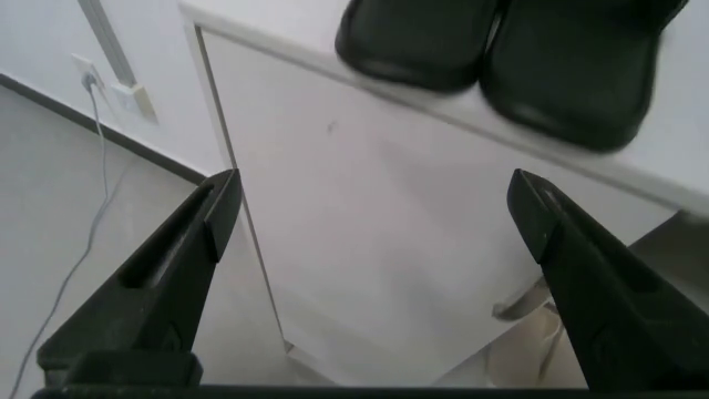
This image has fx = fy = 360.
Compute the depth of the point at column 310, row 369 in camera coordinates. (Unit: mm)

721 millimeters.

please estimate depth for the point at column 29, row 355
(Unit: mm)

727 millimeters.

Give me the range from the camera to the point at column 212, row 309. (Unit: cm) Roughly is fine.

79 centimeters.

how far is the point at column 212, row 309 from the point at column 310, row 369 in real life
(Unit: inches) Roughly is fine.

10 inches.

